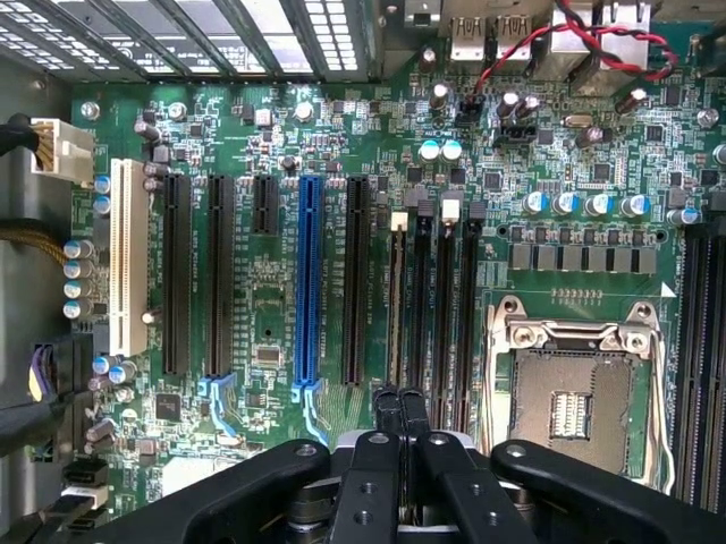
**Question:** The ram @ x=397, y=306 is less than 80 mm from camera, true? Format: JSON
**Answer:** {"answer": false}

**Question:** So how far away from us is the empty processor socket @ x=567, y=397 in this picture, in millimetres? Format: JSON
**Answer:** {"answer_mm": 192}

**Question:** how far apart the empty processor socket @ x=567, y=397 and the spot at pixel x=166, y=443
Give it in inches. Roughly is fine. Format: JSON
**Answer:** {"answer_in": 7}

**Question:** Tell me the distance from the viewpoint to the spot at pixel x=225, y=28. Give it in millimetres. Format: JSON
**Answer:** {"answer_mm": 155}

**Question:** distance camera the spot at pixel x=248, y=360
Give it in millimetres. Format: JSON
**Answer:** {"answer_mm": 205}

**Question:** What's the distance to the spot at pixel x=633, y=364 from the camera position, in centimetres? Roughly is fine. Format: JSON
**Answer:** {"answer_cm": 19}

